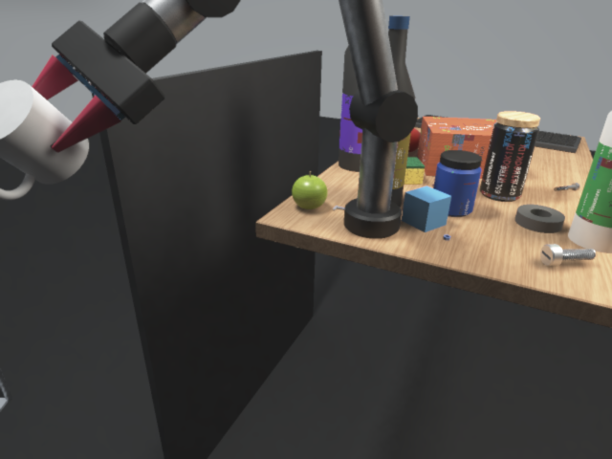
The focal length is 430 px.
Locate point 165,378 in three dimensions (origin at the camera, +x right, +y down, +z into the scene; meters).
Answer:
(-0.342, 0.364, 1.060)

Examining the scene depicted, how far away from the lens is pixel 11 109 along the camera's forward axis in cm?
41.4

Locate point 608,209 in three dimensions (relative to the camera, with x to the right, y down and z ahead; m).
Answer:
(0.424, -0.027, 0.607)

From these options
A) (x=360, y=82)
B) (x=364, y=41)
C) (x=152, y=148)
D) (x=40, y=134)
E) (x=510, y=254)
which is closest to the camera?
(x=40, y=134)

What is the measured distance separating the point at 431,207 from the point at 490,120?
431mm

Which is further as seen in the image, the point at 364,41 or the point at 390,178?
the point at 390,178

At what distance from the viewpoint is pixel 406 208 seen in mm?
698

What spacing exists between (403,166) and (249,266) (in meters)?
0.721

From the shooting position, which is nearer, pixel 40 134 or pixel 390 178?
pixel 40 134

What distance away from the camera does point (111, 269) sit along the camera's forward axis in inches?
90.12

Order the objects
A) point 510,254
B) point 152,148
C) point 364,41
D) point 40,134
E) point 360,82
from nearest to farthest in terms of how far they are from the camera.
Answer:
point 40,134 → point 364,41 → point 360,82 → point 510,254 → point 152,148

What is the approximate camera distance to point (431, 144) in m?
0.879

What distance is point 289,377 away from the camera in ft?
5.399

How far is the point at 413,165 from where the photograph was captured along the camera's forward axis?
845mm

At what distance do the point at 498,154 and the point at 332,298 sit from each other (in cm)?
142.8

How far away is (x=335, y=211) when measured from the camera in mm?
741

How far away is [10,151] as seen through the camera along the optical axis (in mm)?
418

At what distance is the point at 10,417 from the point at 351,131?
4.874 ft

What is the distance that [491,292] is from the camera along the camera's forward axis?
0.575 m

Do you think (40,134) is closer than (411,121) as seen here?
Yes

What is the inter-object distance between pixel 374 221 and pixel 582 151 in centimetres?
77.3

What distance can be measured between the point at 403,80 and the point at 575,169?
552mm

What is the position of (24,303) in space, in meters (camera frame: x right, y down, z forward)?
(-1.307, 0.344, 2.014)
